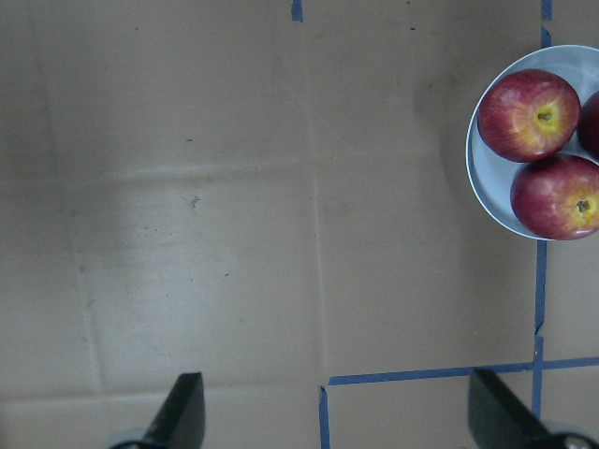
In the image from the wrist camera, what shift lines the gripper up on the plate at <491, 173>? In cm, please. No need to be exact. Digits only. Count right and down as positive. [17, -8]
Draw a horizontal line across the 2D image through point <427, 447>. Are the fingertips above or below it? above
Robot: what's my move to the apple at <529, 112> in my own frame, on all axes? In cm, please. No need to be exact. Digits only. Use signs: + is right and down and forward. [17, -13, 21]
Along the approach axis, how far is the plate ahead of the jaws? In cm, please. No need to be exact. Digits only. 27
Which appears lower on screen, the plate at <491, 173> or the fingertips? the fingertips
